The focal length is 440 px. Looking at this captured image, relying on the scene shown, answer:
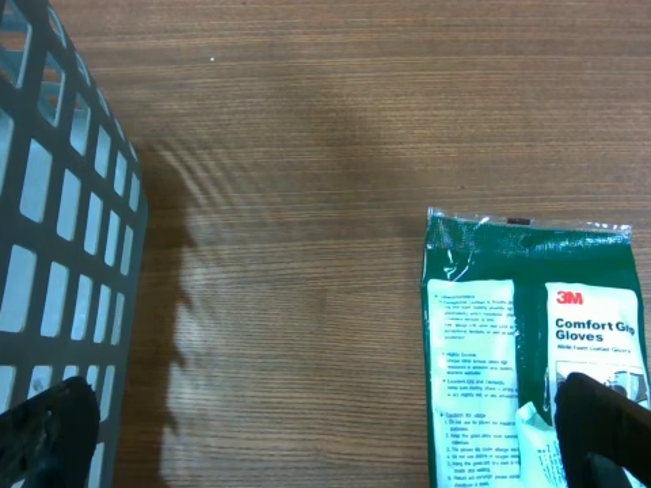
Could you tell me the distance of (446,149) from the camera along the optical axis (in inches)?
12.18

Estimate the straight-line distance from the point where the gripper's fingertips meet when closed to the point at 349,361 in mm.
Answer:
180

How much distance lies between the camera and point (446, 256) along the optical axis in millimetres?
279

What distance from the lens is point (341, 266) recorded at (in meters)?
0.287

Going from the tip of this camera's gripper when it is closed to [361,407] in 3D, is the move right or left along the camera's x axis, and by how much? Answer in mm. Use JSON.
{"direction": "right", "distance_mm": 22}

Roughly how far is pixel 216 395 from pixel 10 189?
0.171 m

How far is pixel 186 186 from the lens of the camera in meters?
0.304

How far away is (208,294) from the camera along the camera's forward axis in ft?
0.928

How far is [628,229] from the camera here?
0.291m

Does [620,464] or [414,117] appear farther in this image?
[414,117]

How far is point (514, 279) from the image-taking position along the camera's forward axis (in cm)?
27.1

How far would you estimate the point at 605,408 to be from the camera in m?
0.075

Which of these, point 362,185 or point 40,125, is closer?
point 40,125

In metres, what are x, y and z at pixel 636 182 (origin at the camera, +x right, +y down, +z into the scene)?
(0.216, -0.043, 0.301)

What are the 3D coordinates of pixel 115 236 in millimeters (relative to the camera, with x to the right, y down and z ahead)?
(-107, -4, 225)

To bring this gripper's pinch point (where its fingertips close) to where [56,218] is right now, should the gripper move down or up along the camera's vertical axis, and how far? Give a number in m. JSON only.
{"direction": "up", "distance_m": 0.043}

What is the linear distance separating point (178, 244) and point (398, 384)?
16.7cm

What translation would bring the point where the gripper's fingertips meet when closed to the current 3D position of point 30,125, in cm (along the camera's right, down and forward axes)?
(-10.0, -7.4, 5.3)

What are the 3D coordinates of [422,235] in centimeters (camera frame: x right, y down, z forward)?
(6.4, -0.6, 29.2)

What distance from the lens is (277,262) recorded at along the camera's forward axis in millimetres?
288

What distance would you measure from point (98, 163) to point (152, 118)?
0.431ft

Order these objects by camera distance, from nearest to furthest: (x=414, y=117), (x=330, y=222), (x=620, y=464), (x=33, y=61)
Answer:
(x=620, y=464)
(x=33, y=61)
(x=330, y=222)
(x=414, y=117)

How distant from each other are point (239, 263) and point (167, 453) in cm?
12.0

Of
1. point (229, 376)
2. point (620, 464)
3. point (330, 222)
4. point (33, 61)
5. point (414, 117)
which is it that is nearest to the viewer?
point (620, 464)

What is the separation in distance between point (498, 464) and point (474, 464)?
0.045ft

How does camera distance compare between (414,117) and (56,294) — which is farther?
(414,117)

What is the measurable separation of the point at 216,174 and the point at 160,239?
5.8 centimetres
